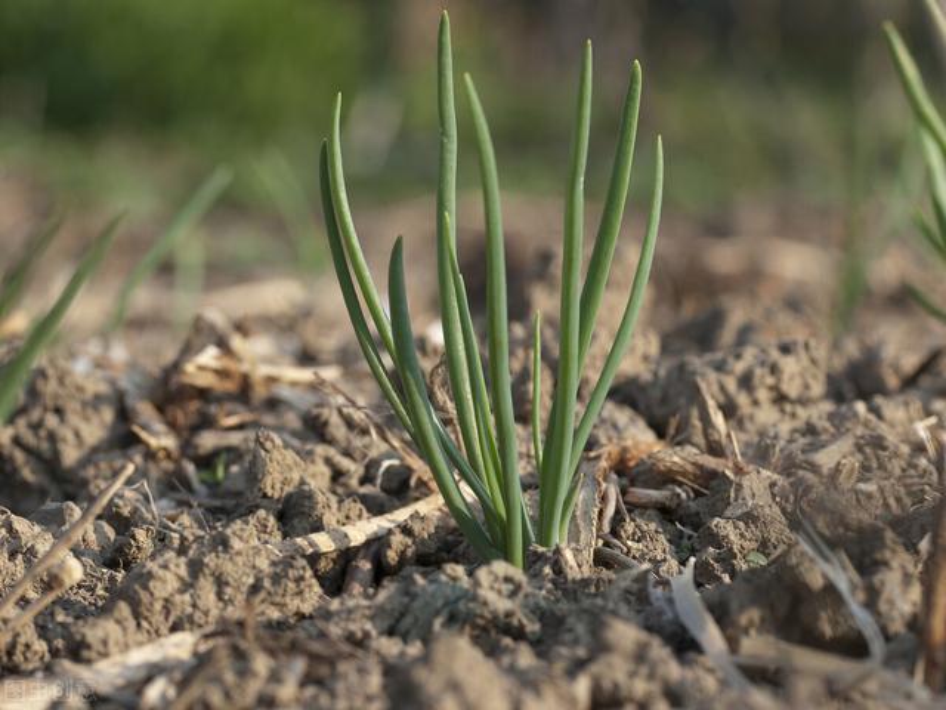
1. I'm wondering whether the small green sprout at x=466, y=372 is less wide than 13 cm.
yes
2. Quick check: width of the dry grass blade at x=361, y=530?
0.7 cm
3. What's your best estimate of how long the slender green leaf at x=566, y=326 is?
13.8 cm
